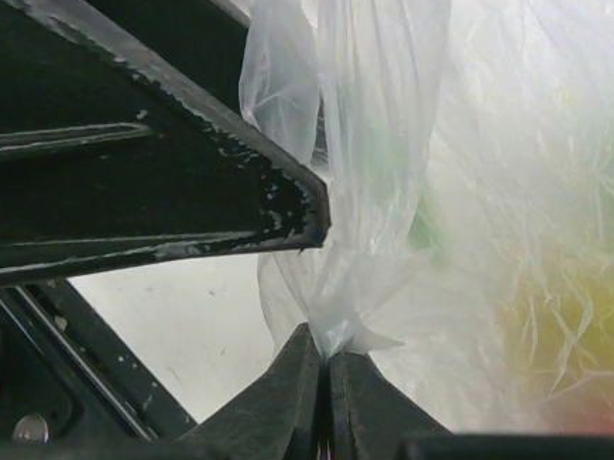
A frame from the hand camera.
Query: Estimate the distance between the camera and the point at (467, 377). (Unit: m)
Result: 0.302
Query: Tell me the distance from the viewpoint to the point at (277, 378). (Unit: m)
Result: 0.105
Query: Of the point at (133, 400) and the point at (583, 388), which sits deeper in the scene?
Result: point at (133, 400)
